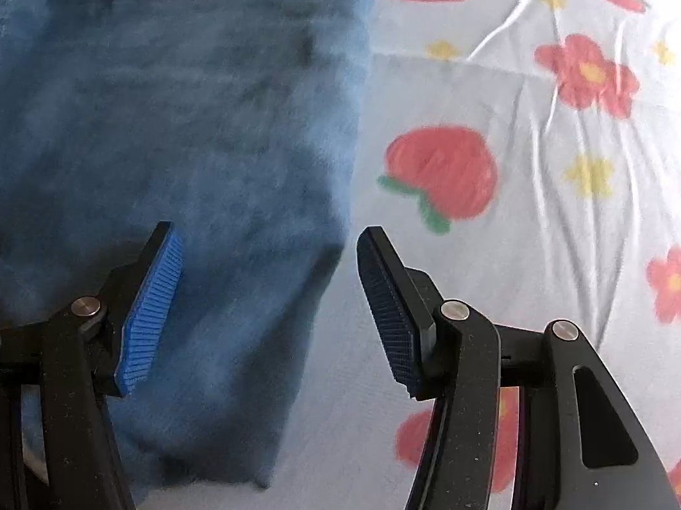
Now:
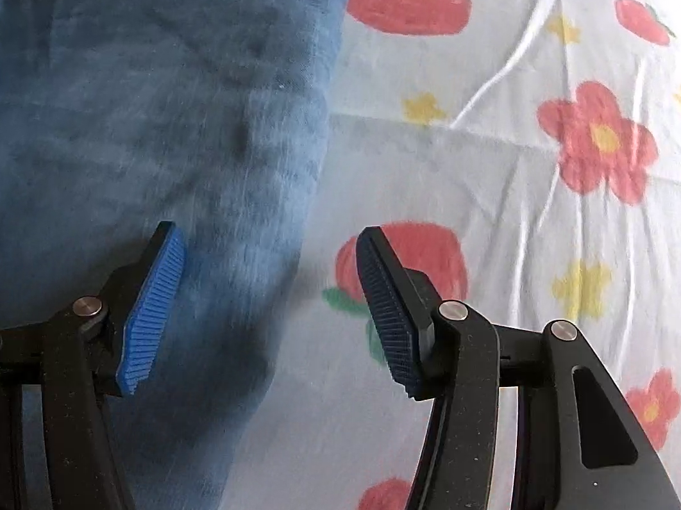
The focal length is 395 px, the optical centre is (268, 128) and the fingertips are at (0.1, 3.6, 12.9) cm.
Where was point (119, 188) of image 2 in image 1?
[195, 94]
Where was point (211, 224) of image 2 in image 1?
[288, 108]
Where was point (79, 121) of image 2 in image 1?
[149, 53]
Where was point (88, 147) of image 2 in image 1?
[163, 68]
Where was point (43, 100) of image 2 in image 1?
[108, 42]
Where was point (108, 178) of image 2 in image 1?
[184, 89]
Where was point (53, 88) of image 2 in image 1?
[117, 32]
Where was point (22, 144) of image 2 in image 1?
[86, 78]
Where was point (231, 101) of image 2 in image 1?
[295, 25]
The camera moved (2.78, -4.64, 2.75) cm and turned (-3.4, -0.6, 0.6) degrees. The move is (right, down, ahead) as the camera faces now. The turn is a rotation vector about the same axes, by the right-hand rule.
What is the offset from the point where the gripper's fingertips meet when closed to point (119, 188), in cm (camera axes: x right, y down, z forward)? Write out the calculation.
Match in image 1: (195, 94)
Lens distortion: small
With the camera's turn undone = (195, 94) rotated by (3.4, 0.6, -0.6) degrees = (198, 71)
Parallax in y = 71 − 188 = -117 px
Pixels from centre = 71 − 128 = -57 px
Depth = (focal length × move down − pixels from centre × move ahead) / parallax = (395 × (-4.64) − (-57) × 2.75) / (-117) = (-1832.8 − (-156.75)) / (-117) = -1676.05 / (-117) = 14.3 cm
Right of the camera ≈ -5.7 cm
Down from the camera ≈ 2.3 cm
Offset = (right, down, depth) − fingertips = (-5.7, 2.3, 14.3) − (0.1, 3.6, 12.9) = (-5.8, -1.3, 1.4) cm
Between the fingers? no
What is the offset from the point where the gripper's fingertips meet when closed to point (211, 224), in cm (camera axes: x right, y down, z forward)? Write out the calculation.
Match in image 1: (288, 108)
Lens distortion: small
With the camera's turn undone = (288, 108) rotated by (3.4, 0.6, -0.6) degrees = (292, 84)
Parallax in y = 84 − 224 = -140 px
Pixels from centre = 84 − 128 = -44 px
Depth = (focal length × move down − pixels from centre × move ahead) / parallax = (395 × (-4.64) − (-44) × 2.75) / (-140) = (-1832.8 − (-121)) / (-140) = -1711.8 / (-140) = 12.2 cm
Right of the camera = (x − centre x) × depth / focal length = (211 − 268) × 12.2 / 395 = -1.8 cm
Down from the camera = (y − centre y) × depth / focal length = (224 − 128) × 12.2 / 395 = 3.0 cm
Offset = (right, down, depth) − fingertips = (-1.8, 3.0, 12.2) − (0.1, 3.6, 12.9) = (-1.9, -0.6, -0.7) cm
Between the fingers? yes
